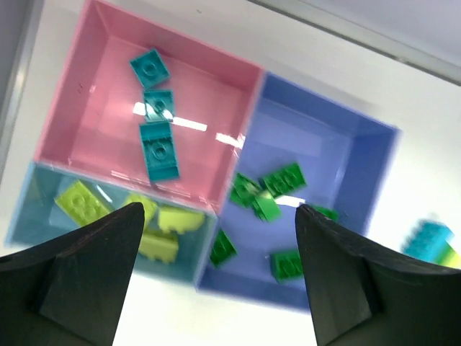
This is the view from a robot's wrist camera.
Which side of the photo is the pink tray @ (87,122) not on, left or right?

Right

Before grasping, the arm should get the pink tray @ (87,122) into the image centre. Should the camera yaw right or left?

Left

